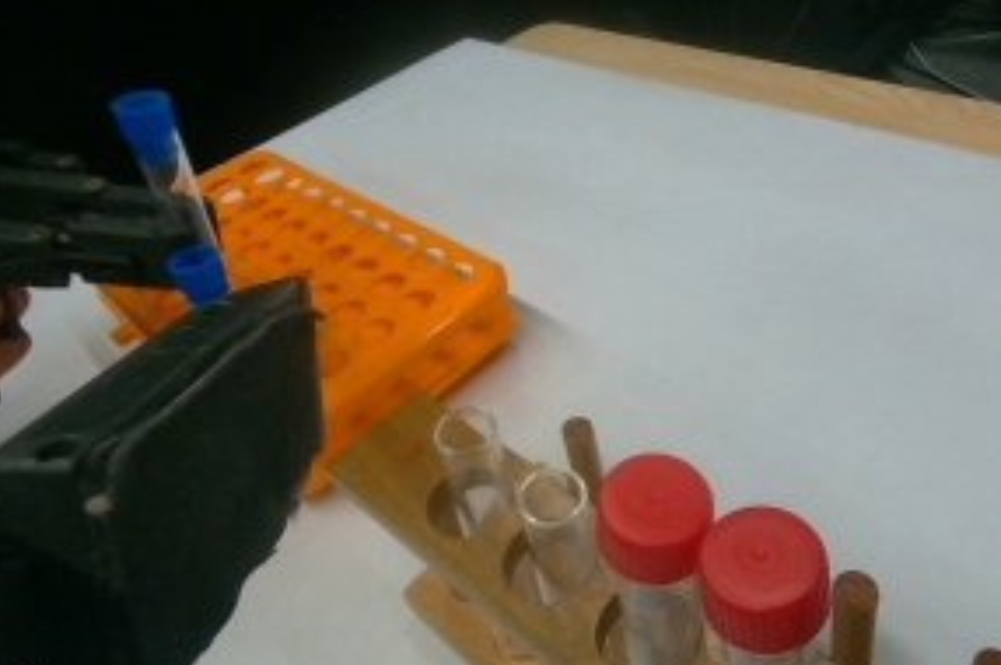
To fit around the red cap seen at <652, 488>, the fingers should spread 0.7 inches.
In terms of distance to the camera, between the blue-capped tube and the red cap seen at <652, 488> the larger belongs to the blue-capped tube.
From the lens, the orange rack is about 13.3 inches away.
The orange rack seen at <411, 302> and the red cap seen at <652, 488> sit about 8.9 inches from each other.
